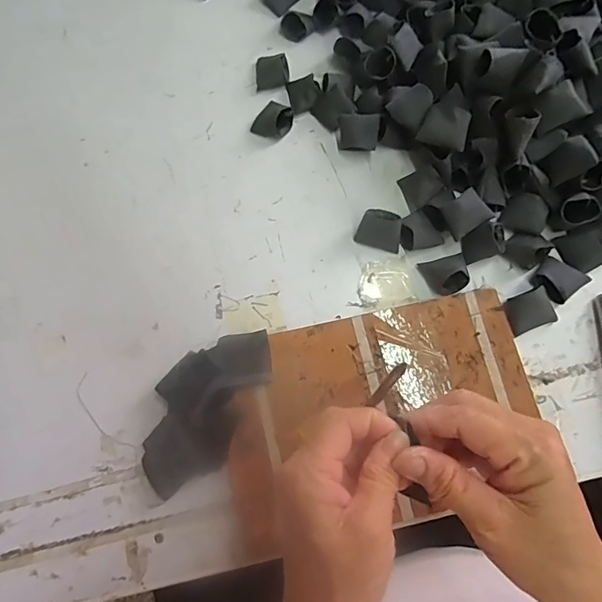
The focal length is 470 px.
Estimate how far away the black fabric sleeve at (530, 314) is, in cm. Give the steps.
Edges: (507, 320), (551, 302)
Real size ≈ 4.4 cm
Size in the image = √((551 − 507)² + (320 − 302)²) = 48 px
Distance from the camera = focal length × real size / size in the image = 470 × 4.4 / 48 = 43.1 cm
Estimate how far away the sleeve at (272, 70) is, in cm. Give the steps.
Edges: (272, 55), (272, 89)
Real size ≈ 3.8 cm
Size in the image = 89 − 55 = 34 px
Distance from the camera = focal length × real size / size in the image = 470 × 3.8 / 34 = 52.5 cm
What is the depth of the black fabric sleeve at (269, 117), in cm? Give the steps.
Edges: (257, 115), (291, 128)
Real size ≈ 3.9 cm
Size in the image = √((291 − 257)² + (128 − 115)²) = 36 px
Distance from the camera = focal length × real size / size in the image = 470 × 3.9 / 36 = 50.9 cm
